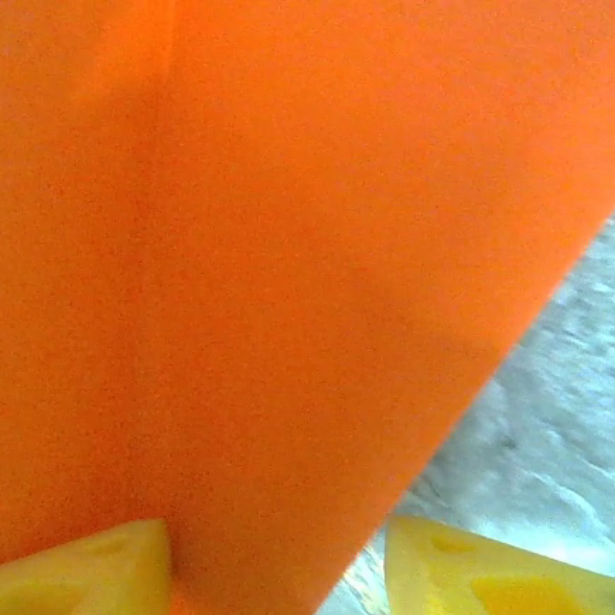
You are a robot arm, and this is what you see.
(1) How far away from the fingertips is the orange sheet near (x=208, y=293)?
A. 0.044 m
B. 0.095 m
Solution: A.
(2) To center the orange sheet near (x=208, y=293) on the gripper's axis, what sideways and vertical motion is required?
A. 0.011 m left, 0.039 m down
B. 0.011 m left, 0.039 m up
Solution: B.
